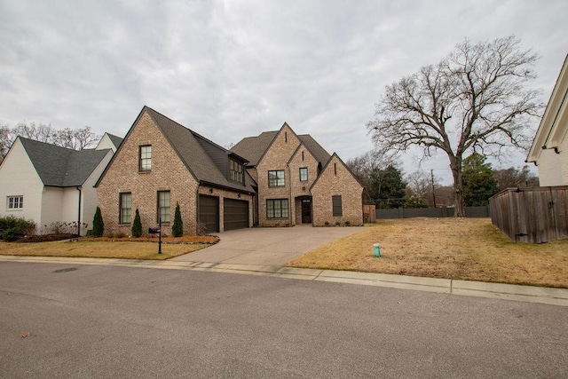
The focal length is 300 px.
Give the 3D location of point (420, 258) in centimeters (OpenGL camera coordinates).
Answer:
(393, -200, -877)

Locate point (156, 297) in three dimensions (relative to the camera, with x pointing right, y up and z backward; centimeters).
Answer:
(-255, -217, -610)

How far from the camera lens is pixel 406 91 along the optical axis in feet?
103

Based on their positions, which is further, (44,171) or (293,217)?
(293,217)

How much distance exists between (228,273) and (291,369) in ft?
17.2

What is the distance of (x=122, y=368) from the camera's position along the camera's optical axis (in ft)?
10.8

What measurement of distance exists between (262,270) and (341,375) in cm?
550

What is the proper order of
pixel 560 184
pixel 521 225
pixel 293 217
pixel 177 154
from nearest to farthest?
pixel 521 225 < pixel 560 184 < pixel 177 154 < pixel 293 217

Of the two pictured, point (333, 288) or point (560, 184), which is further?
point (560, 184)

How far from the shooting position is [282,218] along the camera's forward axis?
28.2 m

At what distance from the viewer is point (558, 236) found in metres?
9.38

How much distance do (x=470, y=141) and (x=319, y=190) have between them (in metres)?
16.4

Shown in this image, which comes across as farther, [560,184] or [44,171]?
[44,171]

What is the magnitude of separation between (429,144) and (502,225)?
70.1ft

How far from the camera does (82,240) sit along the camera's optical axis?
1642 cm

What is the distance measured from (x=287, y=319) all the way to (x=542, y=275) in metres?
5.80

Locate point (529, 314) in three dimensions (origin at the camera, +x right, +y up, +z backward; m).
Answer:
(3.75, -1.91, -4.65)

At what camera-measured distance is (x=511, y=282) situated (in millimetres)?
6254

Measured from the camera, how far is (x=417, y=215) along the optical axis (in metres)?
37.3

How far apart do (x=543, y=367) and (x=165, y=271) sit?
8.39 meters

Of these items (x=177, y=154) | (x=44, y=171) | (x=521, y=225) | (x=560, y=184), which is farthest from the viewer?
(x=44, y=171)

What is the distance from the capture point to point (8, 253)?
44.4 feet

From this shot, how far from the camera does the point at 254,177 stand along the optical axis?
30188mm
